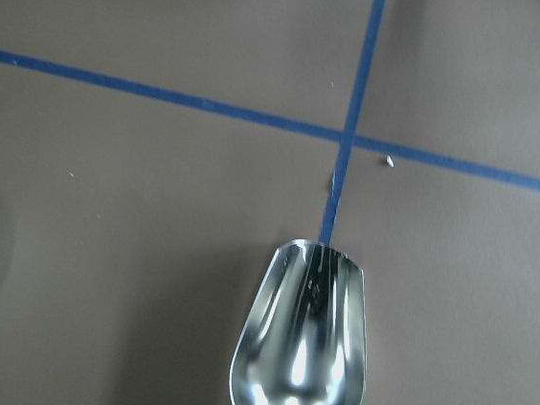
Input: What distance separates the empty metal scoop from the camera? (Unit: inches) Just the number. Answer 'can't see it' if you can't see it.
Output: 12.9
Input: How long would a straight line from point (238, 255) to point (234, 82) be? (Unit: inches) Just the number.
Output: 5.7
Input: From the camera's point of view, is point (200, 316) more than 33 inches away? True or false?
Output: false
